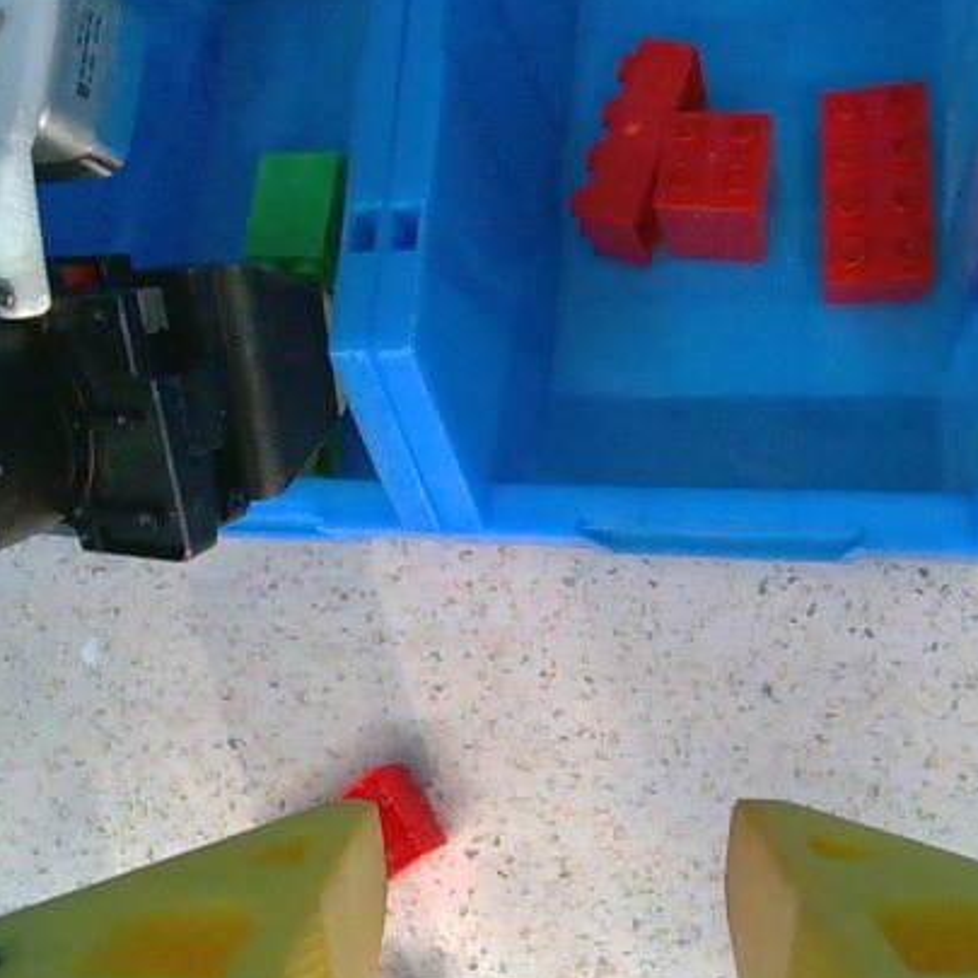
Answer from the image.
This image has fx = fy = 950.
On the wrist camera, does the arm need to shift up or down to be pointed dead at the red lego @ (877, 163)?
Up.
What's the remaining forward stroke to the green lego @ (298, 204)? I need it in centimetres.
Approx. 26.8 cm.
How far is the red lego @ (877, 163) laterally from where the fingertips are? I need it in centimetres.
Right: 10.0 cm.
